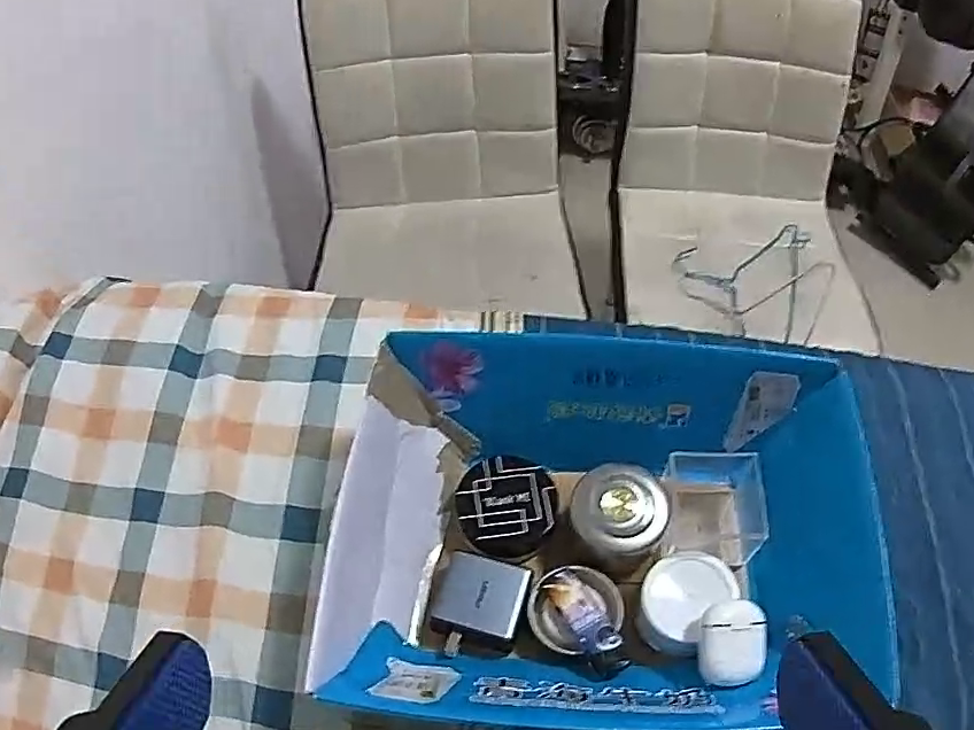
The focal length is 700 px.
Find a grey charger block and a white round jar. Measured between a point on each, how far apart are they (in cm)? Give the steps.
Grey charger block: at (478, 597), depth ≈ 46.4 cm
White round jar: at (686, 597), depth ≈ 44.8 cm
Gap across the image ≈ 13.9 cm
Depth gap = 46.4 - 44.8 = 1.6 cm
Distance = √(gap across the image² + depth gap²) = √(13.9² + 1.6²) = 14.0 cm
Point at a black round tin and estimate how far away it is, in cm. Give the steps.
Location: (505, 501)
Edges: (454, 508), (558, 508)
Apparent size = 558 - 454 = 104 px
Real size ≈ 7.5 cm
Distance = focal length · real size / apparent size = 700 · 7.5 / 104 = 50.5 cm
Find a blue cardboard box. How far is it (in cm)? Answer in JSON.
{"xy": [817, 522], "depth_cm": 44.4}
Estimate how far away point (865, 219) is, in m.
1.711
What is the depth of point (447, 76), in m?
1.022
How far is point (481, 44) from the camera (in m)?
0.980
